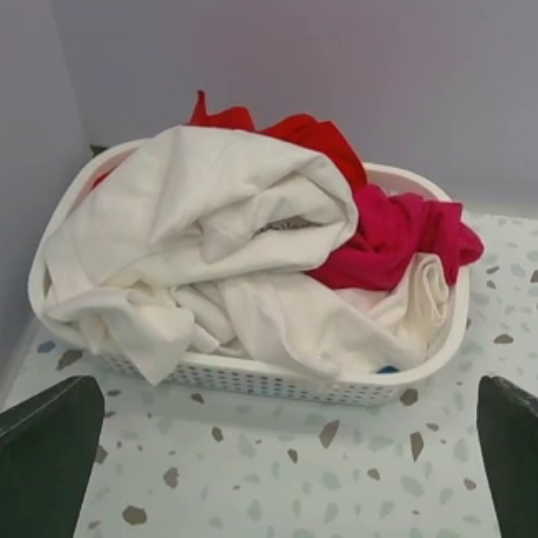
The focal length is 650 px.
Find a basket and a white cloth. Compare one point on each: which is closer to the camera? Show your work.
Basket: at (203, 371), depth ≈ 51.2 cm
White cloth: at (203, 205), depth ≈ 46.0 cm
Compare the depths: 46.0 < 51.2
Answer: white cloth
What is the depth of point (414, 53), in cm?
60.8
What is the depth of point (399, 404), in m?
0.569
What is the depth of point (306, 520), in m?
0.501
